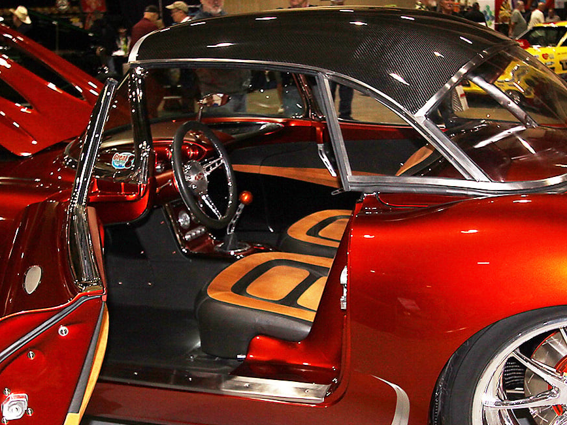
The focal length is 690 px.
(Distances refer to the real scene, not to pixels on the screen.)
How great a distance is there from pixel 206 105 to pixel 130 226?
2.84 ft

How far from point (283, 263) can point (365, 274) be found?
1.01 m

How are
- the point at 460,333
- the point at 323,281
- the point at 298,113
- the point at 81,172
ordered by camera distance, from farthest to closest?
the point at 298,113, the point at 323,281, the point at 81,172, the point at 460,333

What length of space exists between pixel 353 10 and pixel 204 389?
4.64 feet

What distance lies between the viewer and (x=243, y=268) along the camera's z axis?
2.88 meters

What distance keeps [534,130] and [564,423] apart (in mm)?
919

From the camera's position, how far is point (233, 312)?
8.31ft

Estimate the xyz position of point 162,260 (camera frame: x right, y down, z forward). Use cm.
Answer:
(-56, 22, 323)

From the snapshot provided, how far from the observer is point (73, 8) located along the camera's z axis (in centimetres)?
1265

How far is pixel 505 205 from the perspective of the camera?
6.42 feet

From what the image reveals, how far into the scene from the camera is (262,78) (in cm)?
392

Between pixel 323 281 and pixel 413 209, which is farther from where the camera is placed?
pixel 323 281

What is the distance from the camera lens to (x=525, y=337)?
1.84 m

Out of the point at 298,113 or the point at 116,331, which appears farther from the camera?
the point at 298,113

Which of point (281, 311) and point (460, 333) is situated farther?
point (281, 311)

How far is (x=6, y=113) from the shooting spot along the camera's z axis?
3.35m

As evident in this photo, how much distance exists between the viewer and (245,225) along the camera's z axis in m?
3.75

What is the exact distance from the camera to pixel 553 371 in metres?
2.00

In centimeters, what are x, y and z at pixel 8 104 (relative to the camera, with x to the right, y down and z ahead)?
(-135, -53, 339)

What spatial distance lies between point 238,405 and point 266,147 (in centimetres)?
187

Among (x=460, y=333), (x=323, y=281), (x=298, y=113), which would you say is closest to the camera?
(x=460, y=333)

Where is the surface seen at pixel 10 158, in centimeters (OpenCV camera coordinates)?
(-135, -26, 341)

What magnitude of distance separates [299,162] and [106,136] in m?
1.27
